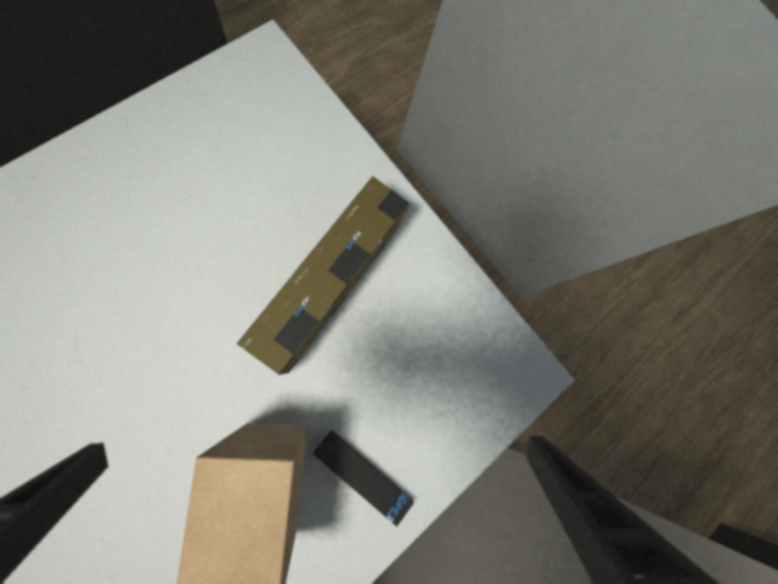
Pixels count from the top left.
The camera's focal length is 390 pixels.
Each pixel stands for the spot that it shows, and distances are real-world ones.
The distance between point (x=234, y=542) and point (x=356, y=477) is 17 cm.
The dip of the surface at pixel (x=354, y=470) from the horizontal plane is 0°.
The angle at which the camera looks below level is 77°.
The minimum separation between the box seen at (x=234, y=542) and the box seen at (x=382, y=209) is 5 cm.
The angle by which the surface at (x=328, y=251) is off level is 0°.
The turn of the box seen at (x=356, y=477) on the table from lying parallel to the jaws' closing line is 41°.
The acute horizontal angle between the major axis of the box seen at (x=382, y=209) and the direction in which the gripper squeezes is 54°.
